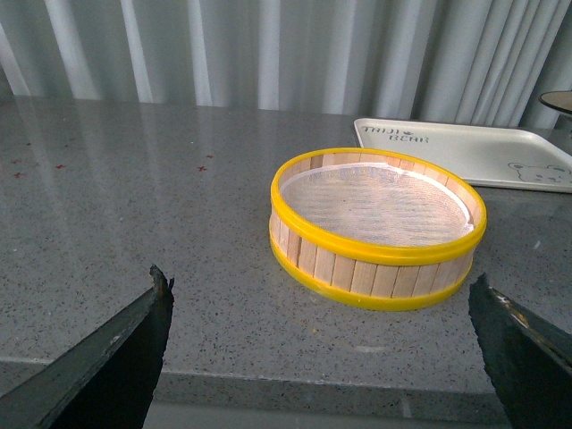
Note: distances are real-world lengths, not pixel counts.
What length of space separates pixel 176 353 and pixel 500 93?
812mm

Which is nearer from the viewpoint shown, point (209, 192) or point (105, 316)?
point (105, 316)

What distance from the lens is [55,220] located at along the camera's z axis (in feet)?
1.34

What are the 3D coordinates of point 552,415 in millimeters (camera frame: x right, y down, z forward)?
(55, 40, 73)

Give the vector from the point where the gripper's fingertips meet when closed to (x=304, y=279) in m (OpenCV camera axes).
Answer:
(0.008, 0.033, 0.229)

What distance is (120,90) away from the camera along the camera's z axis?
84.5cm

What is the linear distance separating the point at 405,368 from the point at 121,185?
41.6 cm

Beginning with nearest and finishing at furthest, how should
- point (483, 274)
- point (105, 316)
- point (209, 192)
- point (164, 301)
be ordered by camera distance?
1. point (164, 301)
2. point (105, 316)
3. point (483, 274)
4. point (209, 192)

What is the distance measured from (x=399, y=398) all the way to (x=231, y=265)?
0.19m

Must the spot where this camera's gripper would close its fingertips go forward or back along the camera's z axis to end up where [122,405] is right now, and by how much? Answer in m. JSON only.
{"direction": "back", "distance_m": 0.027}

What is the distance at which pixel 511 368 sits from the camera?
83 millimetres

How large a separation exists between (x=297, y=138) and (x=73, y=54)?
536 millimetres

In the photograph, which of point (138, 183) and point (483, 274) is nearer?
point (483, 274)

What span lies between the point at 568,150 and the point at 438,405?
2.208 feet

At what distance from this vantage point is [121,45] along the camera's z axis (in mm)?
783

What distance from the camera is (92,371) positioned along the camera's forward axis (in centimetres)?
6.5

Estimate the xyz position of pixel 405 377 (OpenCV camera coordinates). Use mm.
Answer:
(88, 115, 259)

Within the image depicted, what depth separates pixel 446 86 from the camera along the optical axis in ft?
2.47

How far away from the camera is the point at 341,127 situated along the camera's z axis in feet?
2.46

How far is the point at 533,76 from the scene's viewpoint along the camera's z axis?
28.96 inches

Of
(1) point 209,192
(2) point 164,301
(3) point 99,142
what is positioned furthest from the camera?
(3) point 99,142

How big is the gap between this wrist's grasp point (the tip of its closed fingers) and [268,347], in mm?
192

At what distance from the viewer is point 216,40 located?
2.480 ft

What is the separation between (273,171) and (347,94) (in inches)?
13.70

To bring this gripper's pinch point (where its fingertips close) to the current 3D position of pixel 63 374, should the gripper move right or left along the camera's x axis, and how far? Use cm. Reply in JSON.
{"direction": "left", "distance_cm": 4.9}

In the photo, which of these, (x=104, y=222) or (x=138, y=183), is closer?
(x=104, y=222)

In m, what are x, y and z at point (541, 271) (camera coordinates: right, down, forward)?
(0.271, 0.054, 0.374)
